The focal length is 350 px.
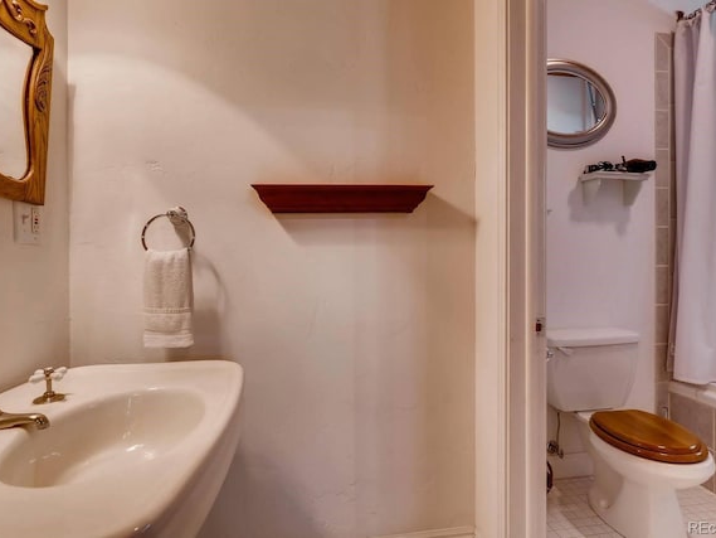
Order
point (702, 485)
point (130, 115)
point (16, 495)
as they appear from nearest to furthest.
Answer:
point (16, 495) → point (130, 115) → point (702, 485)

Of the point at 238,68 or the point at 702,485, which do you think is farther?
the point at 702,485

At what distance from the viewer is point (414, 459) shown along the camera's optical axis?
46.7 inches

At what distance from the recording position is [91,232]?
1.08 meters

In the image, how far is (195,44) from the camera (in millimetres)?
1099

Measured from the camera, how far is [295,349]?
1.14m

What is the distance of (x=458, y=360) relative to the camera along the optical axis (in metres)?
1.20

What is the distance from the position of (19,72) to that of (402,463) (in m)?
1.52

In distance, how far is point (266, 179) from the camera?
112 centimetres

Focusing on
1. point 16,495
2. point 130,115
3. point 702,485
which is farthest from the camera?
point 702,485

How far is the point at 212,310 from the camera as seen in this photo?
1.12 m

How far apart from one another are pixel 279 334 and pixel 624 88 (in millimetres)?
1951

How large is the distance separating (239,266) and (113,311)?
39 cm

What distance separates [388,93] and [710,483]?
7.18ft

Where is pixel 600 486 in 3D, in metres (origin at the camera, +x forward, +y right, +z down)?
(1.46, 1.02, 0.91)

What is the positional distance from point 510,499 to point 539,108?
1122mm

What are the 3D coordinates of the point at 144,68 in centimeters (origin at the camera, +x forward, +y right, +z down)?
(108, -64, -60)

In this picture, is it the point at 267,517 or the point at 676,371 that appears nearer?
the point at 267,517

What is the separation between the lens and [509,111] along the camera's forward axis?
3.27 ft

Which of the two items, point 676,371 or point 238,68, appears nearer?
point 238,68

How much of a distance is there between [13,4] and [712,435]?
9.36 ft

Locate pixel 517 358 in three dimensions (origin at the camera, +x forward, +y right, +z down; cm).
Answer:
(101, 46, 26)

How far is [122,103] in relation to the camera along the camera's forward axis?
1.08m
